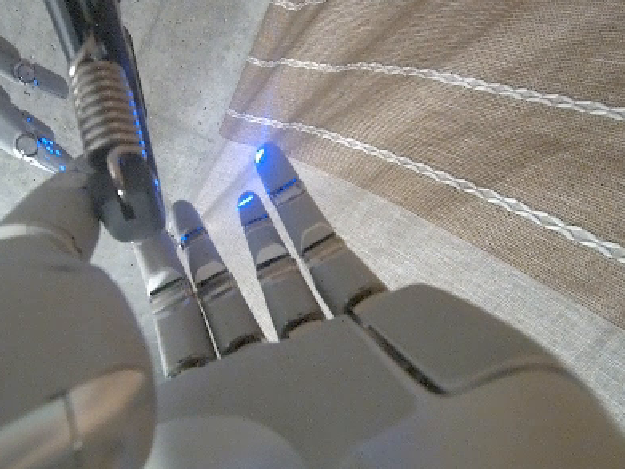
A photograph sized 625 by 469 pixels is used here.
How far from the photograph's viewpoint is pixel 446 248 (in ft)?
1.559

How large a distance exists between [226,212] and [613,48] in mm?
587

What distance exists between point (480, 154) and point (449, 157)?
33mm

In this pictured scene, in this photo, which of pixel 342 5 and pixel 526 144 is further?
pixel 342 5

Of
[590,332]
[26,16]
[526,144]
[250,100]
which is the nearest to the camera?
[590,332]

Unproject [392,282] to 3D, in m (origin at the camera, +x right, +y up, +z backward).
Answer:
(0.100, -0.060, -0.507)

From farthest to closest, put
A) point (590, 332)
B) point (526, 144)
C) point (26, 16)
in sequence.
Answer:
1. point (26, 16)
2. point (526, 144)
3. point (590, 332)

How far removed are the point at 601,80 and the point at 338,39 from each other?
0.357m

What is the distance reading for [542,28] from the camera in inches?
18.24

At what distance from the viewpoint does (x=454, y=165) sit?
491mm

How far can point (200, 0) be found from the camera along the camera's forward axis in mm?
708

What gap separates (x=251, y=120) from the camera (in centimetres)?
73.5

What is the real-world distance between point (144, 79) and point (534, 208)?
698 millimetres

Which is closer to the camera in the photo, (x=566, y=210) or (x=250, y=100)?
(x=566, y=210)

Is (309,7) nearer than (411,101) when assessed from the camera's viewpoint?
No

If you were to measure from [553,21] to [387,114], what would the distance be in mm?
186

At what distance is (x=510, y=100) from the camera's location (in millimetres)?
469

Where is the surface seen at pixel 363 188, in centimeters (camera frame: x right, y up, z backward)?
(6.9, 6.2, -56.4)

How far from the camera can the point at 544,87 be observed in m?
0.452

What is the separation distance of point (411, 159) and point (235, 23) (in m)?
0.508

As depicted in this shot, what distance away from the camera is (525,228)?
433 millimetres

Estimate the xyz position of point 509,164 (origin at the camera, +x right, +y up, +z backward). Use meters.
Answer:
(0.209, 0.070, -0.455)

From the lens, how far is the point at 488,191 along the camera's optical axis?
1.506ft
